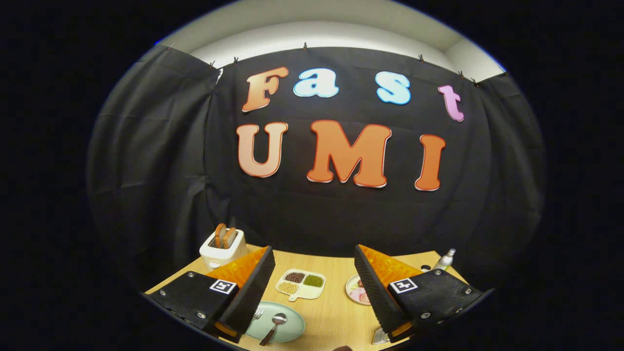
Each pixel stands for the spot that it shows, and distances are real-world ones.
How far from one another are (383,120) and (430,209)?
1.893 ft

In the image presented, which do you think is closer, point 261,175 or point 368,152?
point 368,152

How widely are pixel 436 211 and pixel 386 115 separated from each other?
0.634m

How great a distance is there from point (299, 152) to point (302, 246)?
1.943ft

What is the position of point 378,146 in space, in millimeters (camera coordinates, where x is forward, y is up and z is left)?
(666, 179, -284)

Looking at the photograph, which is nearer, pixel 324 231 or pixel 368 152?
pixel 368 152

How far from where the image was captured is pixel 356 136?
26.71 inches

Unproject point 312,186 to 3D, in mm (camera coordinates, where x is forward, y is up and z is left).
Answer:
(761, -26, 14)

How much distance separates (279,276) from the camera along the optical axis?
511 mm

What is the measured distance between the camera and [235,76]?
0.714m

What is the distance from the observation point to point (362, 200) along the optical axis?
73.0 centimetres

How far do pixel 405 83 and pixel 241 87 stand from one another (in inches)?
36.80

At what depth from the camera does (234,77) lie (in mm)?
715

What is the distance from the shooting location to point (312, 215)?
79.1 cm

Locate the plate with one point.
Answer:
(291, 330)

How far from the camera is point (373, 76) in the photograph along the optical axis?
60.3cm

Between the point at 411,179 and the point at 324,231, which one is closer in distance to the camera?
the point at 411,179

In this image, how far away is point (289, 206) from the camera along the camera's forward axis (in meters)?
0.806
